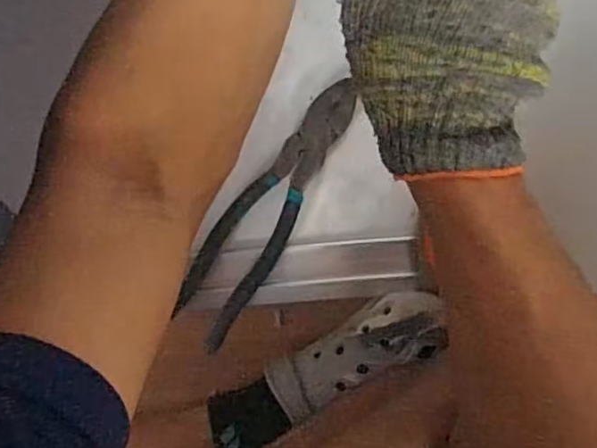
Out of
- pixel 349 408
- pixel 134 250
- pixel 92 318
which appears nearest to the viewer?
pixel 92 318

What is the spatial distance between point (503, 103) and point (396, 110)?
0.050 metres

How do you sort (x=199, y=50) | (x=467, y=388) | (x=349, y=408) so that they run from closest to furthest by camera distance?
1. (x=199, y=50)
2. (x=467, y=388)
3. (x=349, y=408)

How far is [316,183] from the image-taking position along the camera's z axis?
0.475m

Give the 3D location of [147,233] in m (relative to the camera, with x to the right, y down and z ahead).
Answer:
(-0.065, 0.004, 0.246)

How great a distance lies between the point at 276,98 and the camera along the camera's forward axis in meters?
0.469

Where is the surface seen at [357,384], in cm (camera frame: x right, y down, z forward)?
(4.6, 12.6, 46.3)

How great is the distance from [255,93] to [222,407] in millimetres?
306

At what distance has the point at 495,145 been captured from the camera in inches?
10.83

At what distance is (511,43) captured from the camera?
0.844 ft

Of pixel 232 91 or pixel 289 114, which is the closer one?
pixel 232 91

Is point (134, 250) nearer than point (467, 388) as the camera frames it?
Yes

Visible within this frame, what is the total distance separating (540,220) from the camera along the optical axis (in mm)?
287

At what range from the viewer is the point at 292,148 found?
46.6cm

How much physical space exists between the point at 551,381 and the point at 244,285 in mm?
250

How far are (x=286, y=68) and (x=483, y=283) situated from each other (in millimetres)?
252

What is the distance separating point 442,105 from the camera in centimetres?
26.7

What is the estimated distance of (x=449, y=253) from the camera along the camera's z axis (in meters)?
0.294

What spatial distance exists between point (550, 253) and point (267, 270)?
0.781ft

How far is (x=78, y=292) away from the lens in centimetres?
21.1

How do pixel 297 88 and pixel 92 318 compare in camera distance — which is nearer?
pixel 92 318

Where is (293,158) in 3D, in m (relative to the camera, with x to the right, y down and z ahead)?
(-0.005, -0.052, 0.467)
